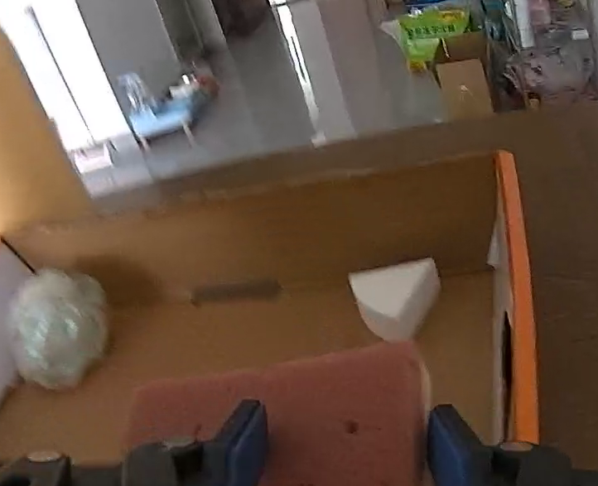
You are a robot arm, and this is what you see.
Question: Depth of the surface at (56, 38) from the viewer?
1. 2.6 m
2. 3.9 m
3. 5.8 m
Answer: 1. 2.6 m

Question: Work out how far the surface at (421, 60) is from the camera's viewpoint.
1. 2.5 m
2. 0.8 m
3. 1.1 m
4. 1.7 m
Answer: 1. 2.5 m

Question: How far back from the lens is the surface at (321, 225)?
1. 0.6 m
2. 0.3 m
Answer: 2. 0.3 m

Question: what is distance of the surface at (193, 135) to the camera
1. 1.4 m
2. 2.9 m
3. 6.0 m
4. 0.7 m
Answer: 2. 2.9 m

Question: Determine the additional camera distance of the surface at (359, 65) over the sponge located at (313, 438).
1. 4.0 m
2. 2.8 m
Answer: 2. 2.8 m

